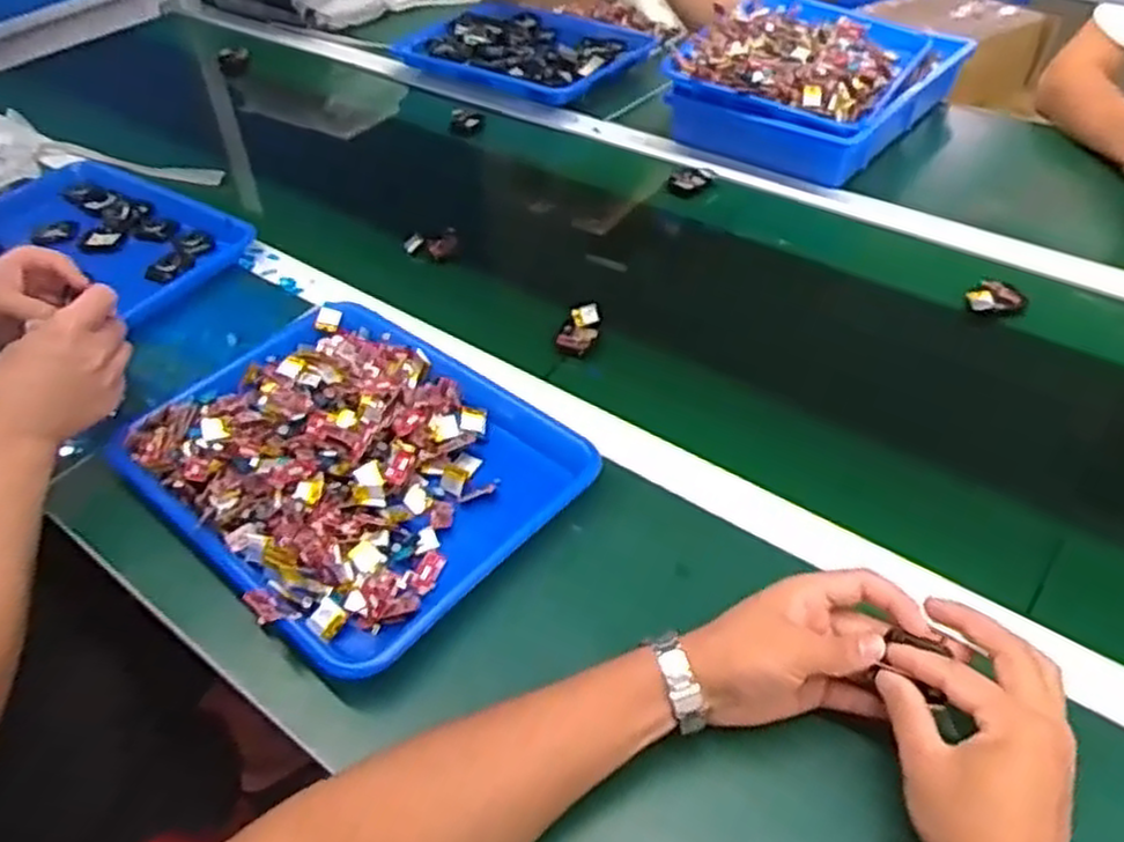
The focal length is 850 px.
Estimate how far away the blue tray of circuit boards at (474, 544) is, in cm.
67.1
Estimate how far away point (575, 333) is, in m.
0.782
